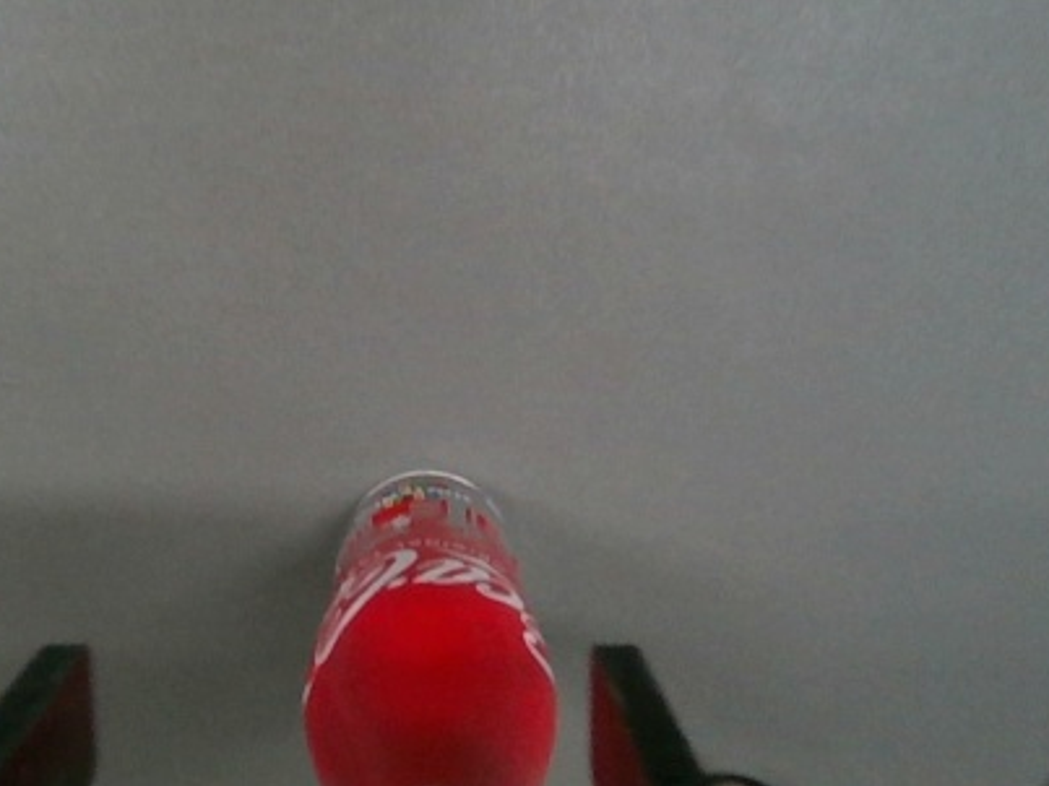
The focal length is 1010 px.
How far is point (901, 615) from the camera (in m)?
0.31
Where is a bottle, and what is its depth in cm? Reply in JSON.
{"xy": [425, 709], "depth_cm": 17.3}
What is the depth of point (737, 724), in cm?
31.4
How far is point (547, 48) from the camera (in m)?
0.30
